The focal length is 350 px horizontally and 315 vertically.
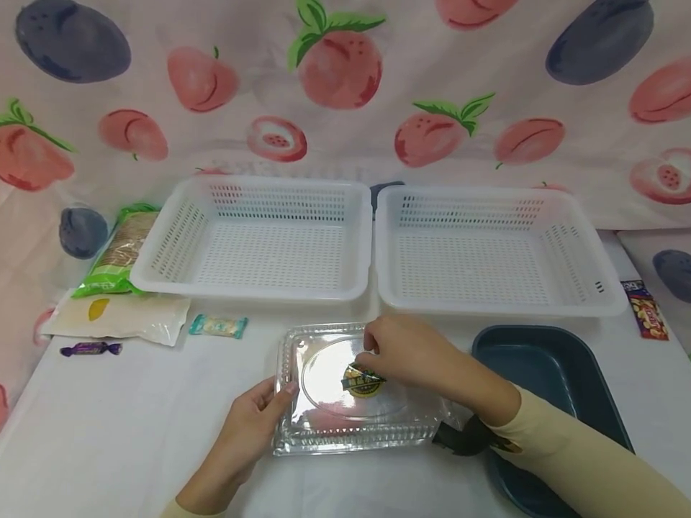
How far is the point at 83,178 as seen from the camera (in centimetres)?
57.0

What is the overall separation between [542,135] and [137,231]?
71.3 cm

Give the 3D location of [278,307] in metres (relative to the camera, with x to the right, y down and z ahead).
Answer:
(-0.113, 0.091, 0.584)

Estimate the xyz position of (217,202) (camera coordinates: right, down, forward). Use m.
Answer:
(-0.248, -0.121, 0.672)

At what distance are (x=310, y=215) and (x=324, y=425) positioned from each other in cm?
41.8

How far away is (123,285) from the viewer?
58.9 centimetres

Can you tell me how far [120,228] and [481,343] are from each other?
27.32 inches

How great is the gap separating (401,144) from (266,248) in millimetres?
320

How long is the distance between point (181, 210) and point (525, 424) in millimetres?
599

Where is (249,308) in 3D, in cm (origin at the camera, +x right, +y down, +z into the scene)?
(-16.0, 9.2, 57.9)

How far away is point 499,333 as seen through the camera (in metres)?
0.558

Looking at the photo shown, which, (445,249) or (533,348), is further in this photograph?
(445,249)

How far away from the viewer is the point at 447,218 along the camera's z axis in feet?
2.115

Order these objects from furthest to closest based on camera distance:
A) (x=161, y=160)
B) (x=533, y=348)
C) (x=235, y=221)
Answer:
(x=235, y=221) > (x=161, y=160) > (x=533, y=348)

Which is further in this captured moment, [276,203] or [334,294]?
[276,203]

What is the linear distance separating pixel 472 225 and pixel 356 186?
0.235m

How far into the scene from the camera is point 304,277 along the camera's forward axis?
623mm

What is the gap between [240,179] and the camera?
0.643m

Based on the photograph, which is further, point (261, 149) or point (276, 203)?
point (276, 203)

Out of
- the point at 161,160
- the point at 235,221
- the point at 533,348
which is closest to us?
the point at 533,348

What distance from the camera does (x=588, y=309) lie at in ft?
1.714

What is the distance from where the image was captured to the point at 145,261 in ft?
1.739

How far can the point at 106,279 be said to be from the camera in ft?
1.924
